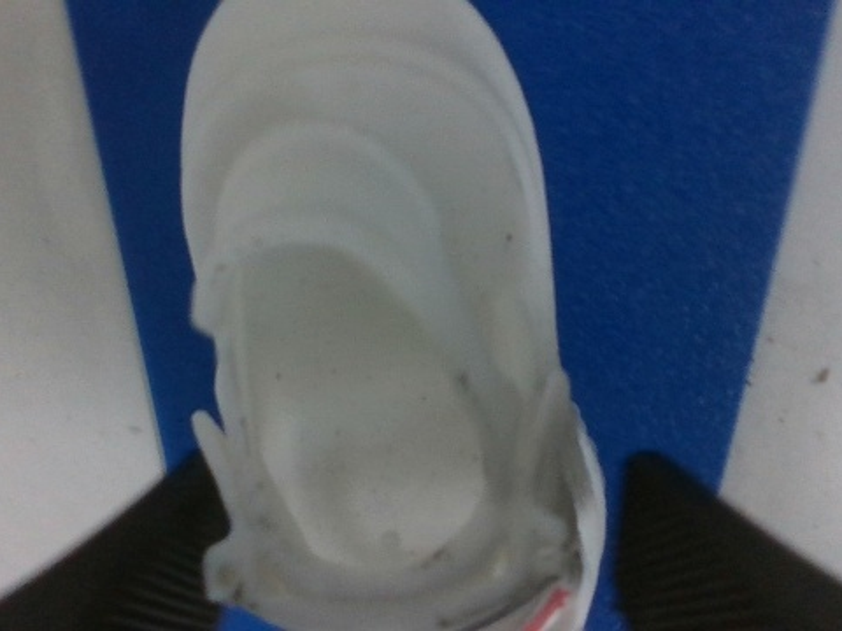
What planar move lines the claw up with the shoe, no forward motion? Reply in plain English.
Needs 0.9 centimetres left and 2.0 centimetres up to point at the shoe.

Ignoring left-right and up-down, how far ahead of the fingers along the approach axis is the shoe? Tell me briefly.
1.8 centimetres forward.

